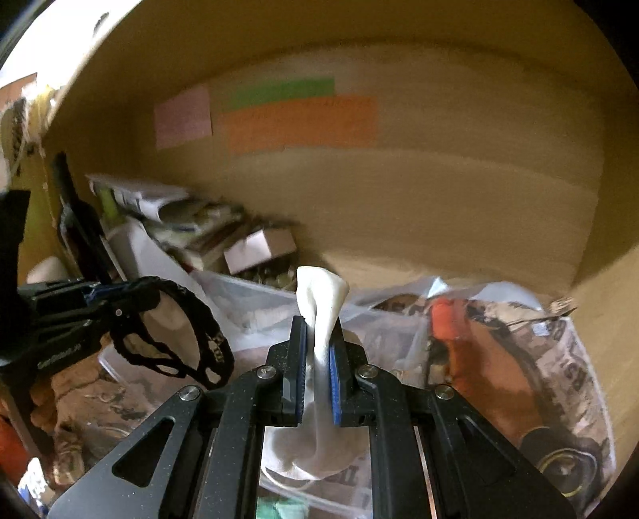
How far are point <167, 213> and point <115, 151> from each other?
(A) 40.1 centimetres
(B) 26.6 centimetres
(B) 26.6 centimetres

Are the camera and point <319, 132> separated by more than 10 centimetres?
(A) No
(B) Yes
(B) Yes

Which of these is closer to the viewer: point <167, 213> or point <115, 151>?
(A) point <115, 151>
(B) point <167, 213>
(B) point <167, 213>

